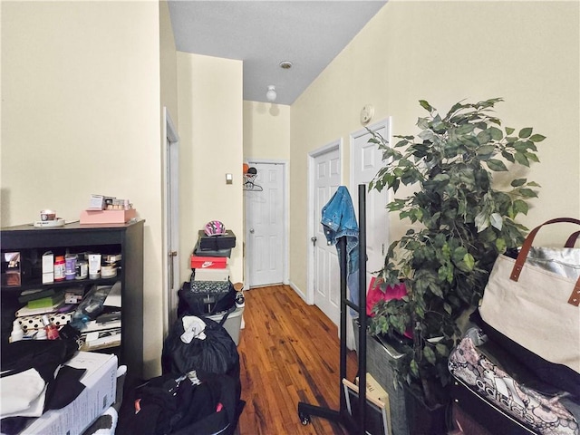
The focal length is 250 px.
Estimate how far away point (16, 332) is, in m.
1.144
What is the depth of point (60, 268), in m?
1.154
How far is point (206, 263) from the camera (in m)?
2.264
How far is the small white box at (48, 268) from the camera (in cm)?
113.0
